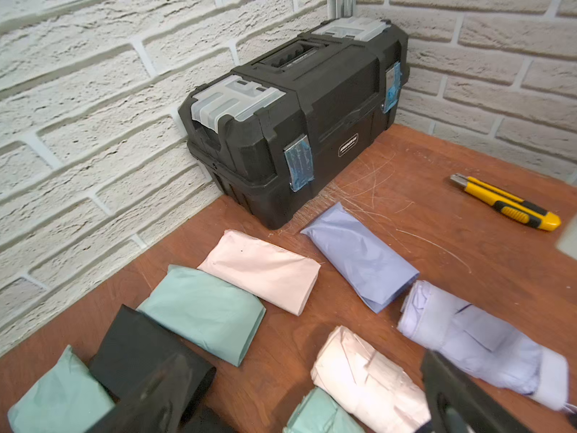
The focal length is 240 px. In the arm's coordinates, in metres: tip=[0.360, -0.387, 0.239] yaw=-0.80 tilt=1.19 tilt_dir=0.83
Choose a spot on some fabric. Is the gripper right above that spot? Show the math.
Fabric: at (375, 271)
Where the gripper would land: (334, 413)
Error right in the image ≈ 0.068 m
Error up in the image ≈ 0.147 m
Image right, in the arm's axes = (cos(yaw), sin(yaw)) = (cos(-0.80), sin(-0.80)) = (0.697, -0.717)
Image up, in the arm's axes = (-sin(yaw), cos(yaw)) = (0.717, 0.697)
Move = error right * image right + error up * image up = 0.068 * (0.697, -0.717) + 0.147 * (0.717, 0.697) = (0.153, 0.054) m
Goal = tip + move = (0.360, -0.387) + (0.153, 0.054) = (0.513, -0.333) m
Length of the move = sqrt(0.153^2 + 0.054^2) = 0.162 m
Lined up (within 0.02 m)? 0.162 >= 0.02, so no
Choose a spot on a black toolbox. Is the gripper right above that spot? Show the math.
Black toolbox: at (282, 121)
Where the gripper would land: (334, 413)
Error right in the image ≈ -0.039 m
Error up in the image ≈ 0.279 m
Image right, in the arm's axes = (cos(yaw), sin(yaw)) = (cos(-0.80), sin(-0.80)) = (0.697, -0.717)
Image up, in the arm's axes = (-sin(yaw), cos(yaw)) = (0.717, 0.697)
Move = error right * image right + error up * image up = -0.039 * (0.697, -0.717) + 0.279 * (0.717, 0.697) = (0.173, 0.222) m
Goal = tip + move = (0.360, -0.387) + (0.173, 0.222) = (0.533, -0.165) m
Length of the move = sqrt(0.173^2 + 0.222^2) = 0.281 m
Lined up (within 0.02 m)? 0.281 >= 0.02, so no
